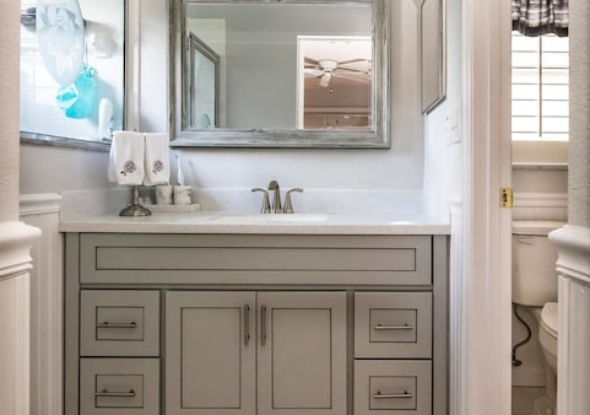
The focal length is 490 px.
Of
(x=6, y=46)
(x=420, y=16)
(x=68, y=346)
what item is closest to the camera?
(x=6, y=46)

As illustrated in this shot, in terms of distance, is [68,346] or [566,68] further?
[566,68]

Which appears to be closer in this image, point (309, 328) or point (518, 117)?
point (309, 328)

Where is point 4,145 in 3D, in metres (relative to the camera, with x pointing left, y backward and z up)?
(0.49, -0.80, 0.10)

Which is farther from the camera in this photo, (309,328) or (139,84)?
(139,84)

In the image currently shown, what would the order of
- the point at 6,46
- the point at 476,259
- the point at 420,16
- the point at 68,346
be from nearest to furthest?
the point at 6,46 < the point at 476,259 < the point at 68,346 < the point at 420,16

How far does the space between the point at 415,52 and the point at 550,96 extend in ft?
2.46

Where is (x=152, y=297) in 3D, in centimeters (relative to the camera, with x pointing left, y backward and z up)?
(52, -176, -32)

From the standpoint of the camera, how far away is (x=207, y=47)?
2246mm

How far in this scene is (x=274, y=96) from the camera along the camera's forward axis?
2.25m

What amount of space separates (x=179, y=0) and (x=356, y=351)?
5.63 ft

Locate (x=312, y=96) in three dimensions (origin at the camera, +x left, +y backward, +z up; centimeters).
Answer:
(-8, -225, 52)

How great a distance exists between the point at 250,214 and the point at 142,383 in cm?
84

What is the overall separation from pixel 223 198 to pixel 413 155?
917 millimetres

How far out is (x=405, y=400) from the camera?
1.80 m

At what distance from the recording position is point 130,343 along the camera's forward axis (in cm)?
177

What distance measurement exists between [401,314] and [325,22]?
52.9 inches

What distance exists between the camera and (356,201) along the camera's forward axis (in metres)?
2.31

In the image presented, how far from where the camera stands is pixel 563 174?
2.28 meters

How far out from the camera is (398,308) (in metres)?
1.78

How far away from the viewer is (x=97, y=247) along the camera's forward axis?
1.75 meters

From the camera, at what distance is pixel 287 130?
7.42ft

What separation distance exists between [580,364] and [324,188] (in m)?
1.57
